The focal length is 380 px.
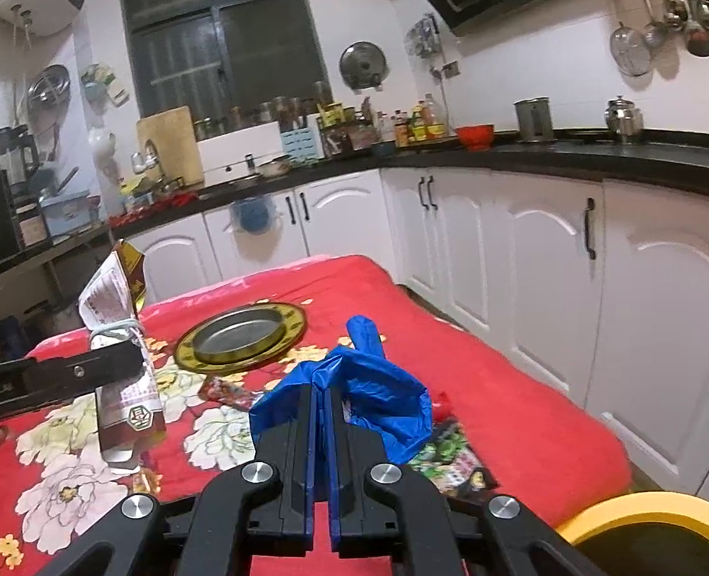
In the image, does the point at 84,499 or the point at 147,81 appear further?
the point at 147,81

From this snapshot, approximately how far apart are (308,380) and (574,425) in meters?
0.27

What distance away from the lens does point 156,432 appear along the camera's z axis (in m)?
0.16

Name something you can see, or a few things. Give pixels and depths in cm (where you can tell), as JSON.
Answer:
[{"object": "crumpled blue bag", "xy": [372, 386], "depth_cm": 13.5}, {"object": "yellow-rimmed bin", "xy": [696, 517]}]

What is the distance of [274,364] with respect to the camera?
446 mm

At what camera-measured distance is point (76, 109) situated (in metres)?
1.43

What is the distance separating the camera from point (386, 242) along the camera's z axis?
181.3cm

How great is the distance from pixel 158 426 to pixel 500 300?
1.10 m

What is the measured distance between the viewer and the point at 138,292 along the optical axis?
0.21 metres

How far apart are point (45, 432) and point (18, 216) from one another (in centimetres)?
82.7

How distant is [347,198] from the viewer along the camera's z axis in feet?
5.63

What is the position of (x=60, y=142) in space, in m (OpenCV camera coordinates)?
(-1.498, -0.786, 1.433)

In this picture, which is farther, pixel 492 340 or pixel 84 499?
pixel 492 340

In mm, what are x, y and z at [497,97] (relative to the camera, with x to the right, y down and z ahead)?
(671, -873, 1514)

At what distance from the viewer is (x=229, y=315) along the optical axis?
1.904 ft

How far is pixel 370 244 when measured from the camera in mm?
1799

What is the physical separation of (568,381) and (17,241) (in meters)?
1.50

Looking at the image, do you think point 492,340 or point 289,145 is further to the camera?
point 289,145
